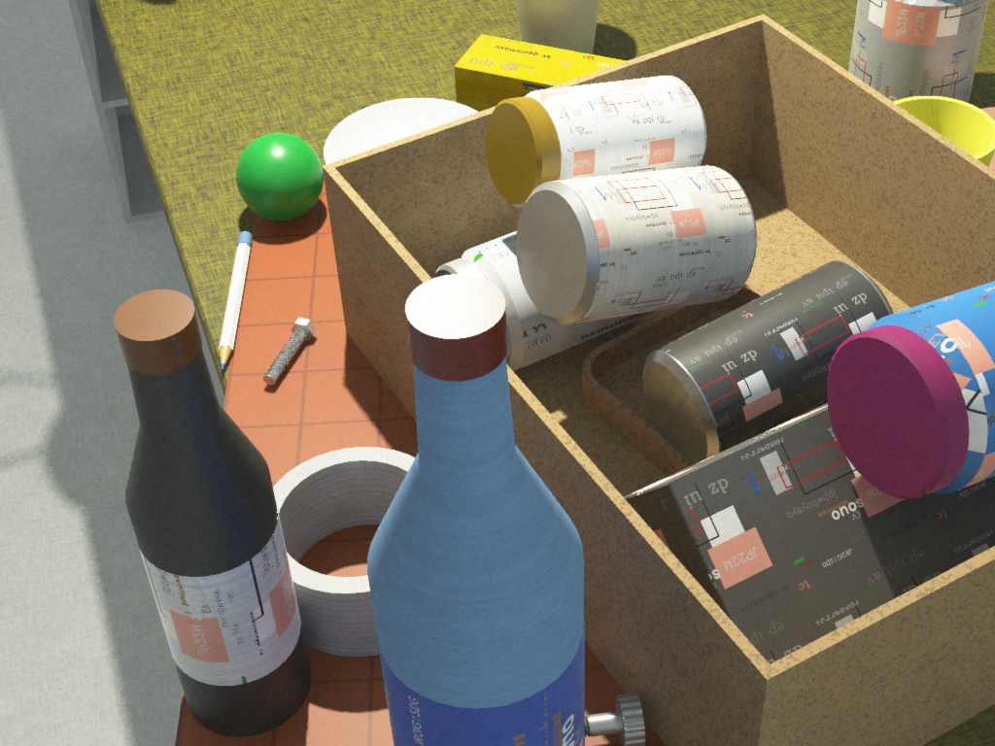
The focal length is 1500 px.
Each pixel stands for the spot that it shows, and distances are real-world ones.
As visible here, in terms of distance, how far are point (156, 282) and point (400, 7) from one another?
1185 mm

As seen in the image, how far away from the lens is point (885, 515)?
26.58 inches

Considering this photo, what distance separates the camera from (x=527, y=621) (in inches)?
19.68

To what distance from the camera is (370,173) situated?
83.8 centimetres

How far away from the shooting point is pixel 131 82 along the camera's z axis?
1.129m

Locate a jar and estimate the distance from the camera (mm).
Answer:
(593, 133), 791 mm

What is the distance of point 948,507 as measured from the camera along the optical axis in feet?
2.248

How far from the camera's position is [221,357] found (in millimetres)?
883

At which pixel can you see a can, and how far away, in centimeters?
[758, 360], 74.8 centimeters

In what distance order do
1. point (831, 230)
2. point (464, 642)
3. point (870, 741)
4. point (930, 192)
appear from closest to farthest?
point (464, 642)
point (870, 741)
point (930, 192)
point (831, 230)

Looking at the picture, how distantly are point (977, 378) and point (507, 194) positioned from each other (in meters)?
0.297

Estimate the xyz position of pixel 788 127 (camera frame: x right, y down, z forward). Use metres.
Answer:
(0.182, -0.153, 0.938)

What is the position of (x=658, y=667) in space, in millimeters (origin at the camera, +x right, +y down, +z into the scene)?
(70, 129, 655)

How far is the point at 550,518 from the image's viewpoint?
505 mm

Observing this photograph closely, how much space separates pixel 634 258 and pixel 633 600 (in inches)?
7.30

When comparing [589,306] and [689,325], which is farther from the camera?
[689,325]

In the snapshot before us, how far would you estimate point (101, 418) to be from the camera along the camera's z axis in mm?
2067

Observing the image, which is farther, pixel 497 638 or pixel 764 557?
pixel 764 557

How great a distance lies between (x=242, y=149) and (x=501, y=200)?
0.806 ft
